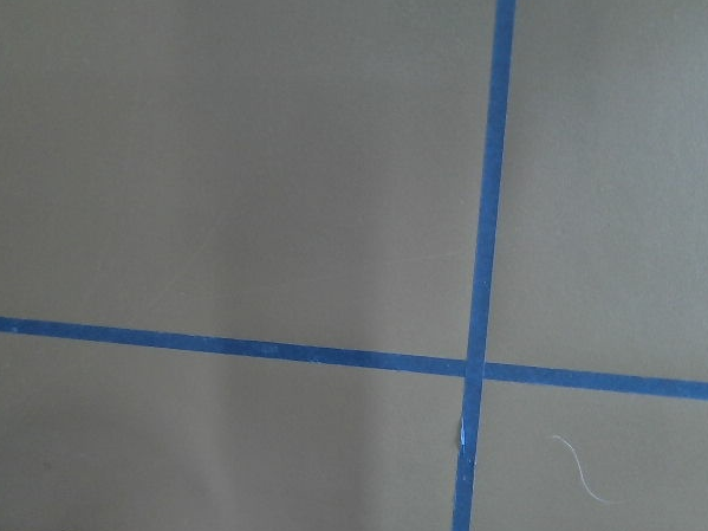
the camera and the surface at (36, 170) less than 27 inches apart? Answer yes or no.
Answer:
Yes
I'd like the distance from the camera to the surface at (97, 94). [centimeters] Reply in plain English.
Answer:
The surface at (97, 94) appears at a camera distance of 32.9 centimeters.
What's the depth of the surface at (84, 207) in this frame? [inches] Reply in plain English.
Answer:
The surface at (84, 207) appears at a camera distance of 13.1 inches.
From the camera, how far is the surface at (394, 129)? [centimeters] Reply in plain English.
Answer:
The camera sees the surface at (394, 129) at a depth of 30.8 centimeters.
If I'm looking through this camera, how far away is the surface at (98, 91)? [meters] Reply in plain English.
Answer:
The depth of the surface at (98, 91) is 0.328 meters.
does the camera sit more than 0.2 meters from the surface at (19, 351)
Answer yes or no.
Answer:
Yes
